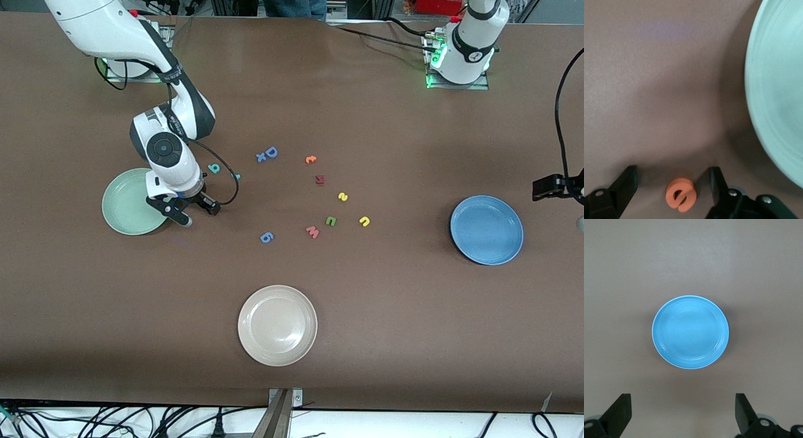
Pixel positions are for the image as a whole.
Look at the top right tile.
claw alignment to the green plate at (x=795, y=99):
9.7 centimeters to the right / 7.0 centimeters up.
the green plate at (x=795, y=99) observed depth:
13.9 centimeters.
